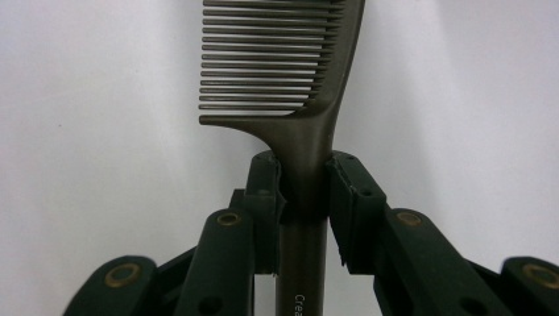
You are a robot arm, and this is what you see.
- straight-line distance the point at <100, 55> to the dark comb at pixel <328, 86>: 10.6 cm.
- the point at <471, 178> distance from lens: 15.0 cm.
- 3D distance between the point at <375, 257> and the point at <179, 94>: 10.8 cm.
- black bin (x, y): No black bin visible.
